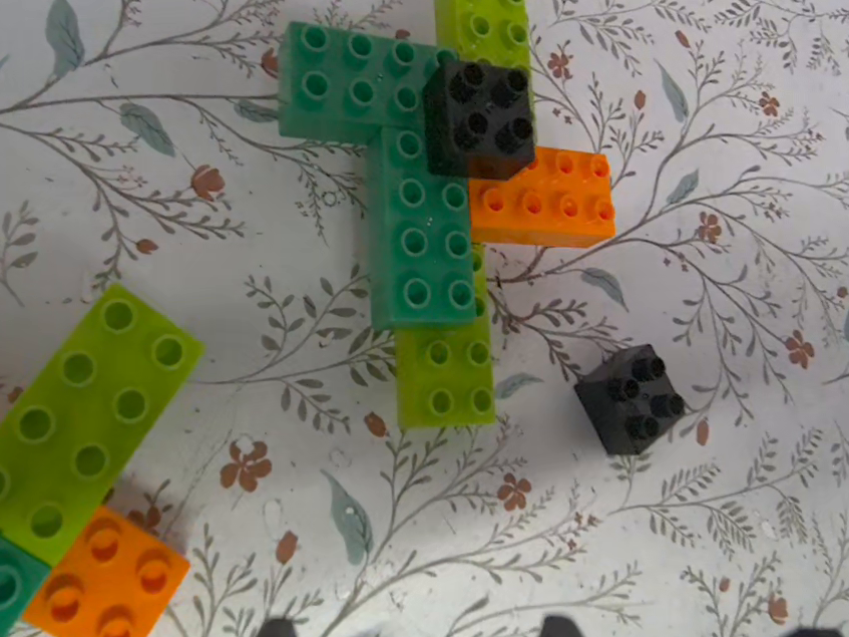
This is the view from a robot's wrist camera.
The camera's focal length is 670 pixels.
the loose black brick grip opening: 3.8 cm
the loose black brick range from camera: 27.6 cm
